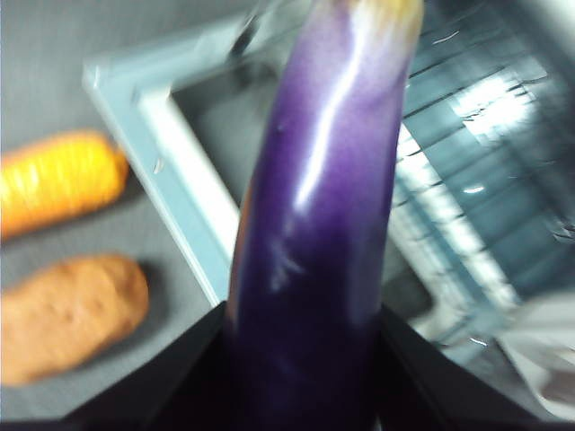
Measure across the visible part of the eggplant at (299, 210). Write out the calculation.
Physical size ≈ 3.1 cm
Opposite edges: (246, 204), (387, 222)
Size in pixels = sqrt((387 - 246)^2 + (222 - 204)^2) = 142 px
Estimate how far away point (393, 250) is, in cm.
31.6
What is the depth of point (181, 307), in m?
0.274
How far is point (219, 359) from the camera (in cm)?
9.6
